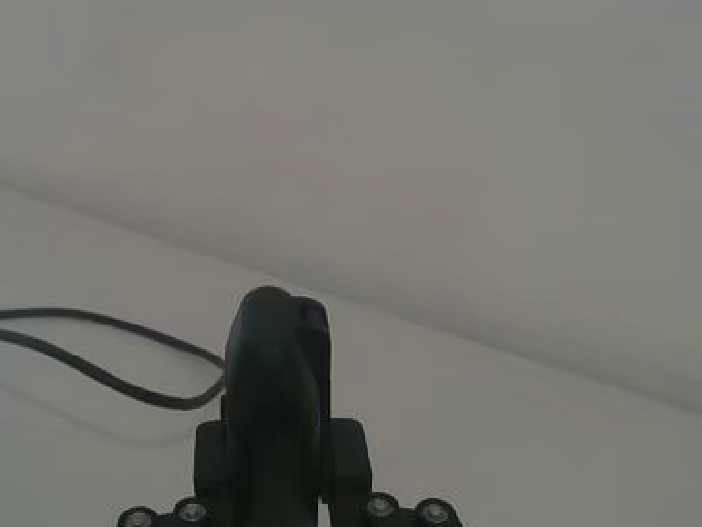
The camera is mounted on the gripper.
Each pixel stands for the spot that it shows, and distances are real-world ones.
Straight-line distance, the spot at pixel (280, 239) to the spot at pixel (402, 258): 96 mm.
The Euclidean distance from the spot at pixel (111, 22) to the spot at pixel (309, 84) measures 168 mm.
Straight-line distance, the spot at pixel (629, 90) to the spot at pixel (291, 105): 212 mm.
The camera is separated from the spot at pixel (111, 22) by 560 mm.
